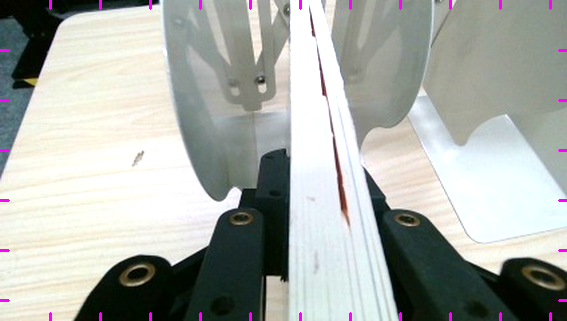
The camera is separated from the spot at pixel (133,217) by 21.6 cm.
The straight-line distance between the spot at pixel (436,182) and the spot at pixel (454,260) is 18.5 cm.
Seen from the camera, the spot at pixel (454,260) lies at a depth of 6.0 cm.
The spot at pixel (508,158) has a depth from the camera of 23.2 cm.
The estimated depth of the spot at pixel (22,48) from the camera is 118.7 cm.
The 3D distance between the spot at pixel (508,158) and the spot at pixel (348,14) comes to 17.5 cm.
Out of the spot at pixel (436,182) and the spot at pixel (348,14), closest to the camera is the spot at pixel (348,14).
